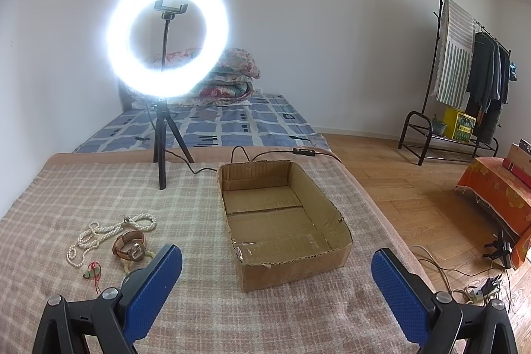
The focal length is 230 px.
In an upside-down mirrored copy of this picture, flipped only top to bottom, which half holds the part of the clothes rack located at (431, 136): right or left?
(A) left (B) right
(B)

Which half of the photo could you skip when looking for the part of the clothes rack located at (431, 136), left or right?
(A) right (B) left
(B)

